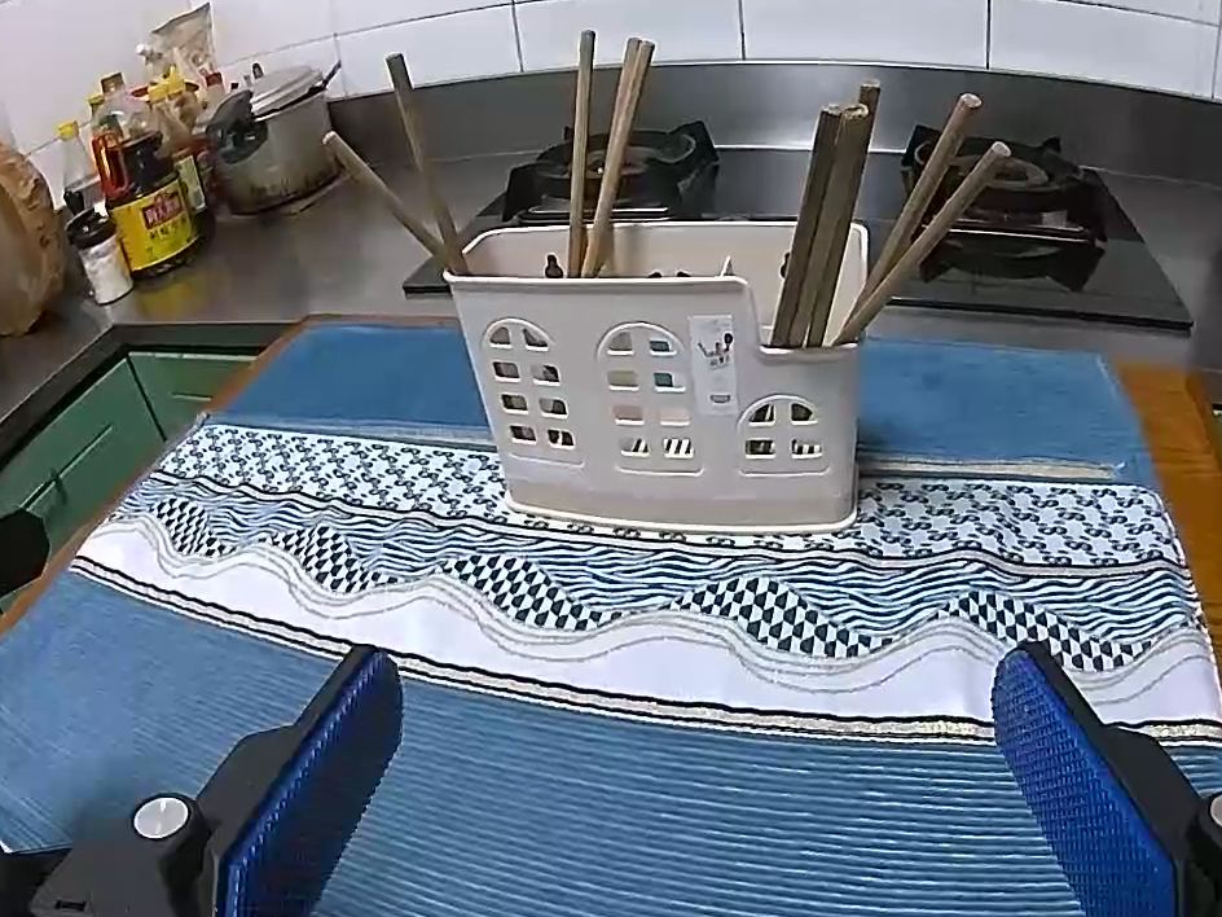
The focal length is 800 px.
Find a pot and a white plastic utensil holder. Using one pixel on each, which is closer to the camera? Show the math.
Pot: pixel (273, 130), depth ≈ 97.9 cm
White plastic utensil holder: pixel (640, 399), depth ≈ 37.3 cm
Compare the depths: 37.3 < 97.9
Closer to the camera: white plastic utensil holder
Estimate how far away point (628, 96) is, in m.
0.341
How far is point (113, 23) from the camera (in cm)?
92.5
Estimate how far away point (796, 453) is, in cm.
38.1
